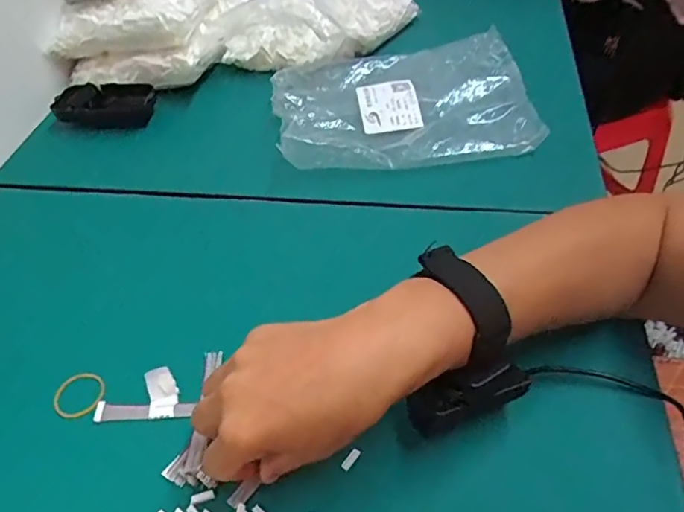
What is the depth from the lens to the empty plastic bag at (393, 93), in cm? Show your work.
Edges: (276, 145), (527, 93)
Physical size across the view ~ 26.6 cm
Size in pixels = sqrt((527 - 276)**2 + (145 - 93)**2) = 256 px
Focal length ~ 520 px
Distance = focal length * physical size / size in pixels = 520 * 26.6 / 256 = 54.0 cm
